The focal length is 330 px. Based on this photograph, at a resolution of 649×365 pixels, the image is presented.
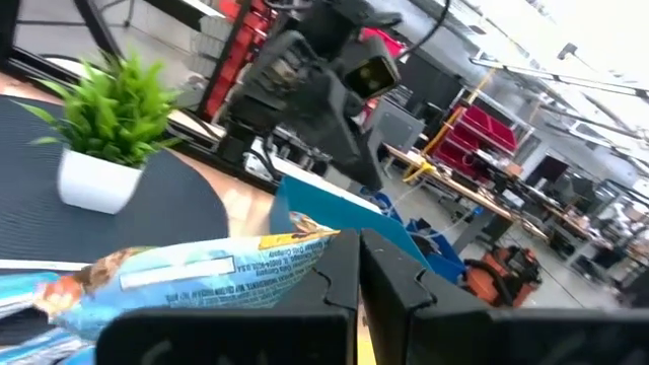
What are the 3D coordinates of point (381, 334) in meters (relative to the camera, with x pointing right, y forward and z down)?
(0.013, 0.079, 0.036)

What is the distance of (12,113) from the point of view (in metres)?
0.399

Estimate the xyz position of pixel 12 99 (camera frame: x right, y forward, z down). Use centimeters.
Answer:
(-40.7, 42.2, -11.0)

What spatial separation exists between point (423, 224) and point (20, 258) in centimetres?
316.8

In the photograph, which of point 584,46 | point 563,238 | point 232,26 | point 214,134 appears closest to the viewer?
point 214,134

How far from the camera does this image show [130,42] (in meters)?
3.263

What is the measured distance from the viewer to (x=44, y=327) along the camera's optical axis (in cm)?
23.1

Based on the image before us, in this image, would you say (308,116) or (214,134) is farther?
(214,134)

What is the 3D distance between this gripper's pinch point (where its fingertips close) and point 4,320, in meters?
0.269

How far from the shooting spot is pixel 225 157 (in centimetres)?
55.9

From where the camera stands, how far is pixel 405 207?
345.6cm

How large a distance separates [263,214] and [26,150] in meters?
0.294

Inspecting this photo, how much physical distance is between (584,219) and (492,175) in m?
2.566

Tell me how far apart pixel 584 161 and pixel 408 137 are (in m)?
4.156

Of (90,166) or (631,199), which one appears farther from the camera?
(631,199)

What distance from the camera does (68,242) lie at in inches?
11.64

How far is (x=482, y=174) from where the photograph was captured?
382.0 cm

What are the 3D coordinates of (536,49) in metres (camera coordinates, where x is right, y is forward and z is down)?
(2.721, 4.190, -1.747)

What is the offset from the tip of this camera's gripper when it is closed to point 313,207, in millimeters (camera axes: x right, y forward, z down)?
(-32, 443, 20)

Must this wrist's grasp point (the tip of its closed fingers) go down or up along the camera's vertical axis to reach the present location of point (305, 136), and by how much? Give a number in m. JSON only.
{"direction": "up", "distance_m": 0.058}

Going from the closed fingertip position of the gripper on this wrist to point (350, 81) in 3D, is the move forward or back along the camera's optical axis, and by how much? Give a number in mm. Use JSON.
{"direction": "forward", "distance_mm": 217}

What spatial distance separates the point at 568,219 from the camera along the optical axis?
198.99 inches

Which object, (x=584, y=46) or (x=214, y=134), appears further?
(x=584, y=46)

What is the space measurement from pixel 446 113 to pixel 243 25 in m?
2.800

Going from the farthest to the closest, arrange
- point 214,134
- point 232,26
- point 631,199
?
point 631,199 → point 232,26 → point 214,134

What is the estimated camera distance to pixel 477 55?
458.2 centimetres

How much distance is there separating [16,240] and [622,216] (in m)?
6.464
